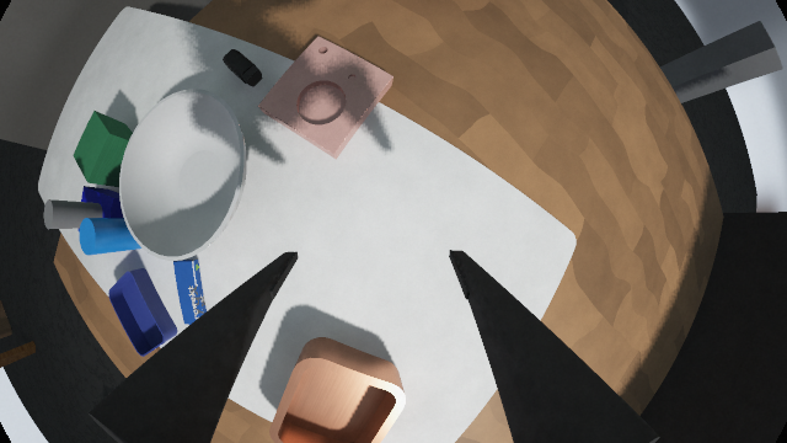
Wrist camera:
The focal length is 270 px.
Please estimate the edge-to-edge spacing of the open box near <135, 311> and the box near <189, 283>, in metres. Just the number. 0.019
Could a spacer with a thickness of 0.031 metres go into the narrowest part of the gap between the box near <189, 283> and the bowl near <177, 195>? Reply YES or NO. NO.
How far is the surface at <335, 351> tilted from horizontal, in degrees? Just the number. 90
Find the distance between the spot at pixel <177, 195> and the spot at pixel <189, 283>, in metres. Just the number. 0.079
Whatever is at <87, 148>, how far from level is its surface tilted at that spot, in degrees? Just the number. 0
